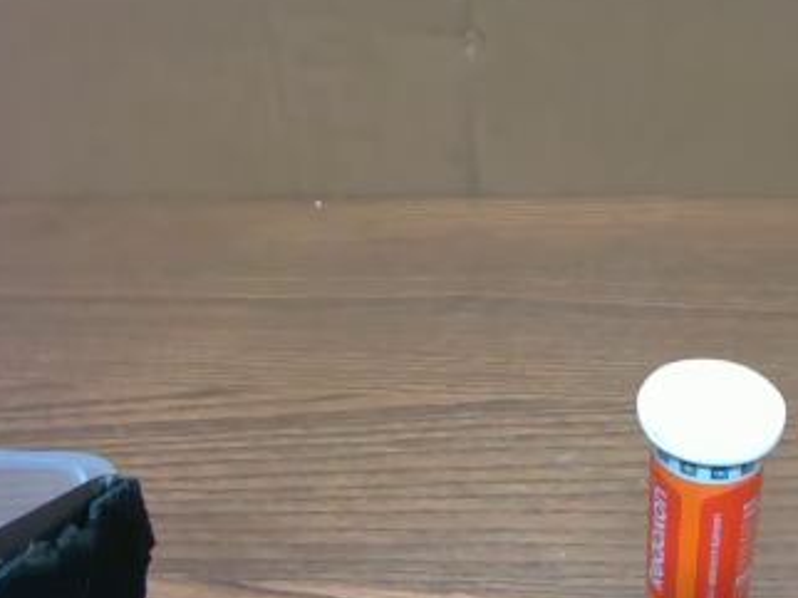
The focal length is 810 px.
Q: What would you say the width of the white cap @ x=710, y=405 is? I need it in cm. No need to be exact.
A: 3
